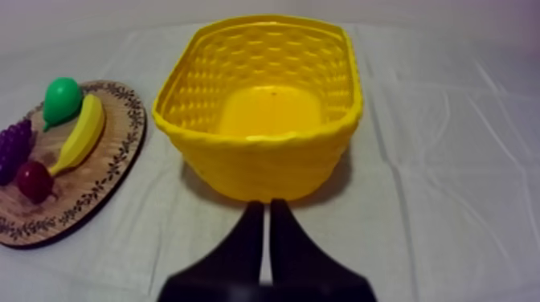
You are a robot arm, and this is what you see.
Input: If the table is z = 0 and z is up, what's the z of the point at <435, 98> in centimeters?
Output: 0.0
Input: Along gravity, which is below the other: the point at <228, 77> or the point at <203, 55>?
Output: point at <228, 77>
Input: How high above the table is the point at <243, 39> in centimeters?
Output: 7.9
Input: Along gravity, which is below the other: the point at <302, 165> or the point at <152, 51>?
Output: point at <152, 51>
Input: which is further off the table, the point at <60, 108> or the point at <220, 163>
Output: point at <220, 163>
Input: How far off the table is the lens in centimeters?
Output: 26.5
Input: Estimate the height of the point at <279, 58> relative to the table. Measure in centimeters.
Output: 4.7
